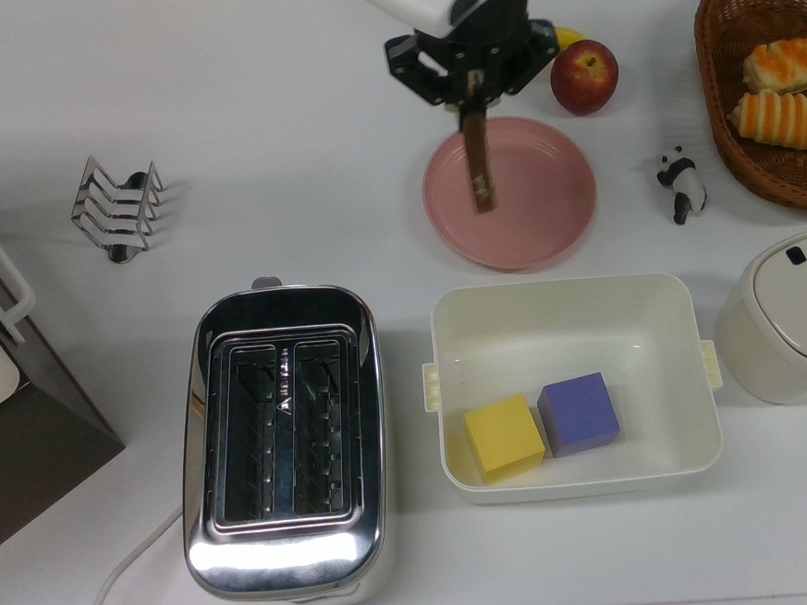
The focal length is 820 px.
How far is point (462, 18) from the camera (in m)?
0.53
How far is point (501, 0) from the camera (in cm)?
52.2
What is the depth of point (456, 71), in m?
0.60
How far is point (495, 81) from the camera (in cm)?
61.9
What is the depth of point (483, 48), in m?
0.59
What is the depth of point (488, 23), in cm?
53.7
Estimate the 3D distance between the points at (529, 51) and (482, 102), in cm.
5.8
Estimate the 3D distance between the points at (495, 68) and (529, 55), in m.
0.03
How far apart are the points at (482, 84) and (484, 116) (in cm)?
5.2
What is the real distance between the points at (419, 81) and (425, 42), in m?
0.04
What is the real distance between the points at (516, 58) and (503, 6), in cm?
10.2
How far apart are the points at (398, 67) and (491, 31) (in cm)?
8.2
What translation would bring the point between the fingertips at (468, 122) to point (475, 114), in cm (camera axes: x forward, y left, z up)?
-1.5, -0.6, 0.4
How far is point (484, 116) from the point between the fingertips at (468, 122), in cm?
2.0
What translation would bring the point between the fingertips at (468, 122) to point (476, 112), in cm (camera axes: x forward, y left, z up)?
-2.4, -0.7, 0.4
